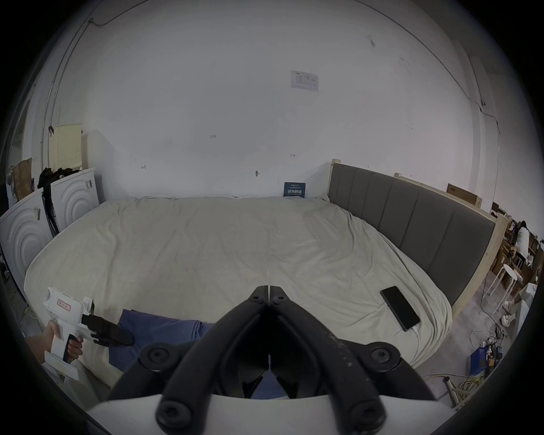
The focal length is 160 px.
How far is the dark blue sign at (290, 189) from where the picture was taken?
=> About 1.274 metres.
